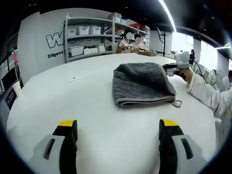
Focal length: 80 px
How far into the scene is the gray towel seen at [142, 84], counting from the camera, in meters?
0.218

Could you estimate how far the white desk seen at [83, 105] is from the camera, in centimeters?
17.8

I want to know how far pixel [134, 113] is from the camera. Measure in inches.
6.2

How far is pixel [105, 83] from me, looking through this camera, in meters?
0.278

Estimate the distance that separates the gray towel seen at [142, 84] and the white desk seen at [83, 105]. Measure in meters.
0.173

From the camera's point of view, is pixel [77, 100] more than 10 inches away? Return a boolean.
false

